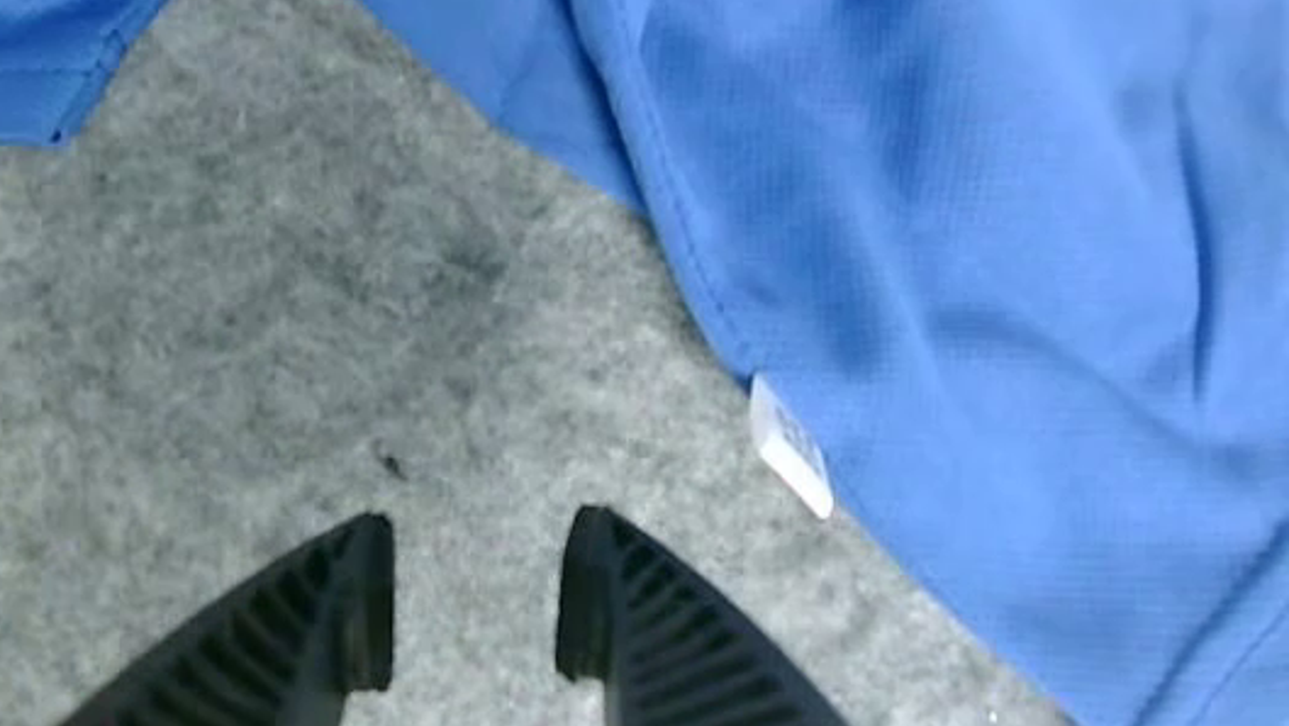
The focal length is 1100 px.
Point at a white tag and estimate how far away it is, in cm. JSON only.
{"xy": [790, 444], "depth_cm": 16.8}
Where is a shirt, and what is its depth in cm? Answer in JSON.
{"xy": [900, 123], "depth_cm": 17.4}
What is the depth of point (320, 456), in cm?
16.8
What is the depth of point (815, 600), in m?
0.169
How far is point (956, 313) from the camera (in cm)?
17.2
